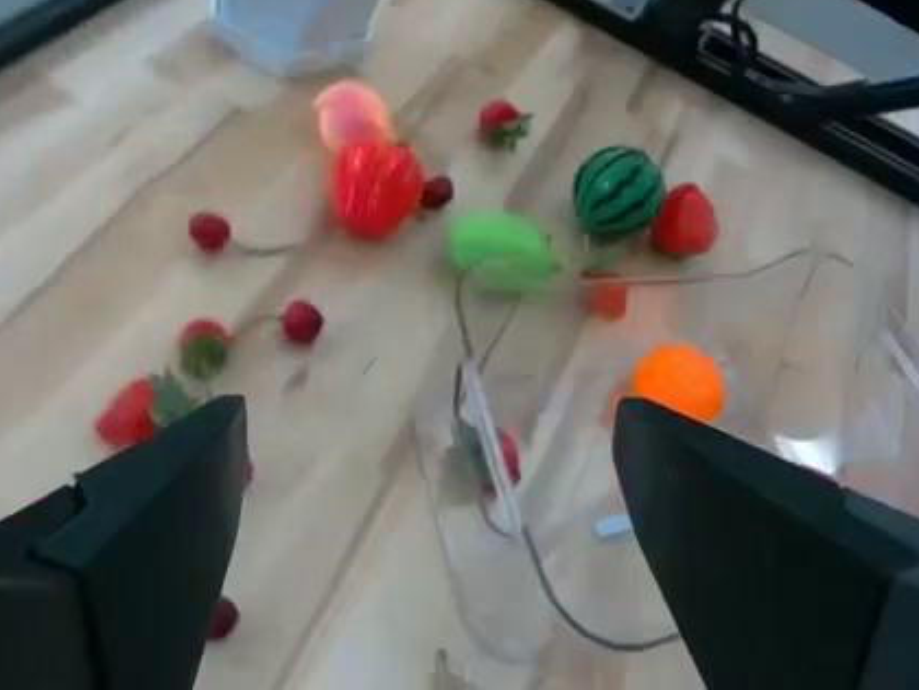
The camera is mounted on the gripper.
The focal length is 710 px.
[request] If the red cherry @ (211, 228) were pushed straight away from the red strawberry @ (685, 222), which way would it move from the camera's view, right or left?
[reply] left
[request] If the red cherry @ (211, 228) were knocked directly away from the red strawberry @ (685, 222), would it slide toward the left or right edge of the picture?
[reply] left
